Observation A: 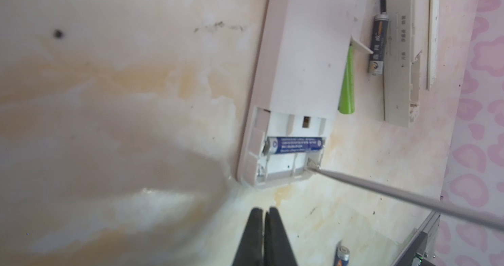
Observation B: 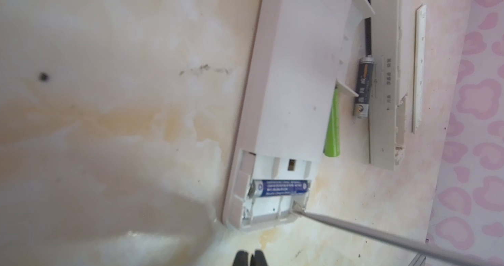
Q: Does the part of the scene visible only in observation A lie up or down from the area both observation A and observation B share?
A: Down
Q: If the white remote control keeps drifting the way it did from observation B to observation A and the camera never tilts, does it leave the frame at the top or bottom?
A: Top
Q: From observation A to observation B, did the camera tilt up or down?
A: Up
